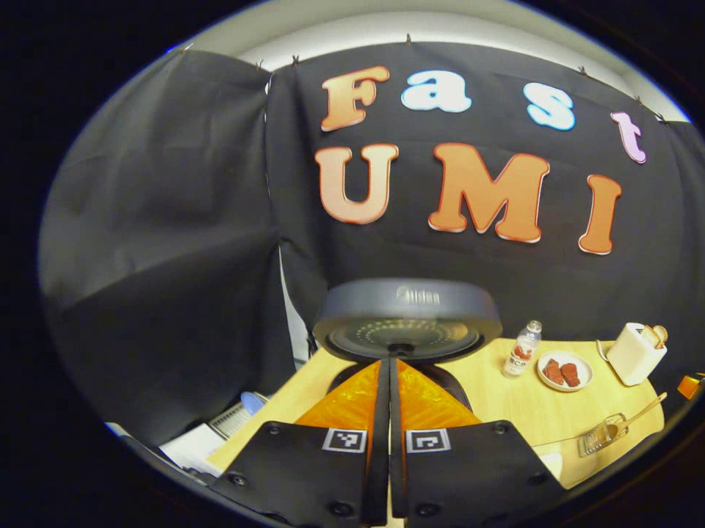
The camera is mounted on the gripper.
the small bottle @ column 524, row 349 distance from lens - 0.43 m.
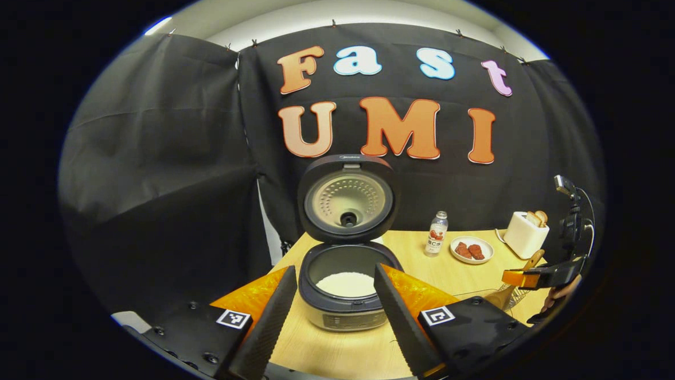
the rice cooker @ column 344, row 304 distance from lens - 0.27 m.
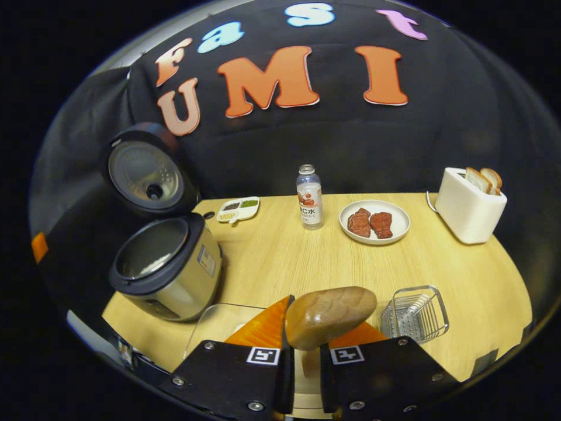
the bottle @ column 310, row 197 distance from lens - 0.46 m.
